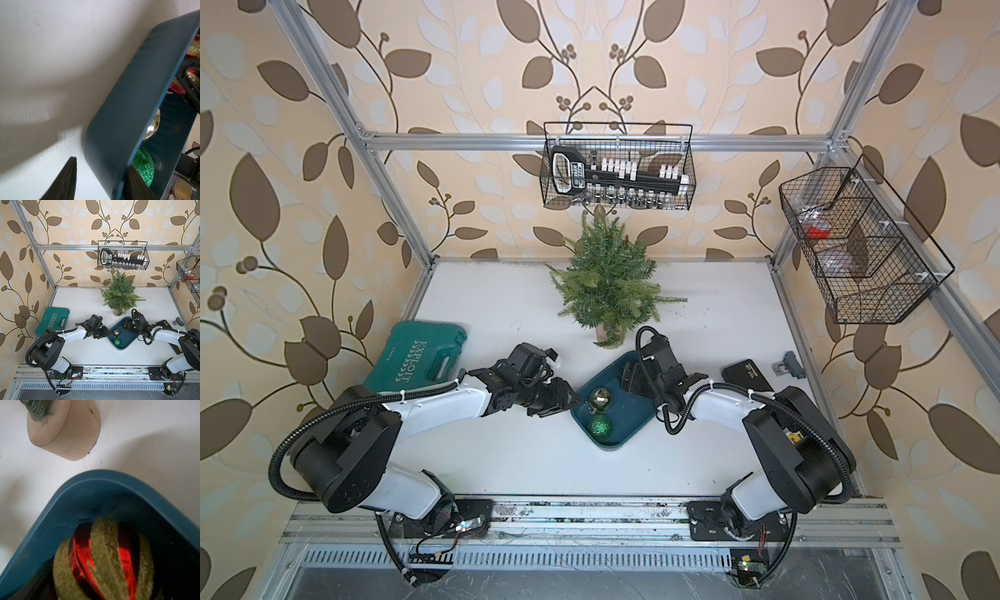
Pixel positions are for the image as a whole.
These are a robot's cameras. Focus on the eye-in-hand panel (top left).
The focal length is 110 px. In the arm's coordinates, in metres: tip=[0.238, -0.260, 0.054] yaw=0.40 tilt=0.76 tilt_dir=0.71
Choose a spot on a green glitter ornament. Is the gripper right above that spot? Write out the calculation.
Green glitter ornament: pixel (144, 166)
Where the gripper would land: (100, 162)
Error right in the picture ≈ 0.063 m
Error up in the picture ≈ -0.036 m
Picture right, in the arm's axes = (cos(yaw), sin(yaw)) = (cos(0.40), sin(0.40)) = (0.921, 0.389)
Picture up, in the arm's axes = (-sin(yaw), cos(yaw)) = (-0.389, 0.921)
Move = error right × picture right + error up × picture up = 0.063 × (0.921, 0.389) + (-0.036) × (-0.389, 0.921) = (0.072, -0.009) m
New position = tip + move = (0.238, -0.260) + (0.072, -0.009) = (0.310, -0.269) m
Length of the move = √(0.072² + (-0.009)²) = 0.073 m
Lined up (within 0.02 m)? 0.073 ≥ 0.02, so no
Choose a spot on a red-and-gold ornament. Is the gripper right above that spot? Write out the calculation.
Red-and-gold ornament: pixel (199, 50)
Where the gripper would land: (100, 162)
Error right in the picture ≈ 0.131 m
Error up in the picture ≈ 0.091 m
Picture right, in the arm's axes = (cos(yaw), sin(yaw)) = (cos(0.40), sin(0.40)) = (0.921, 0.389)
Picture up, in the arm's axes = (-sin(yaw), cos(yaw)) = (-0.389, 0.921)
Move = error right × picture right + error up × picture up = 0.131 × (0.921, 0.389) + 0.091 × (-0.389, 0.921) = (0.085, 0.135) m
New position = tip + move = (0.238, -0.260) + (0.085, 0.135) = (0.323, -0.125) m
Length of the move = √(0.085² + 0.135²) = 0.160 m
Lined up (within 0.02 m)? 0.160 ≥ 0.02, so no
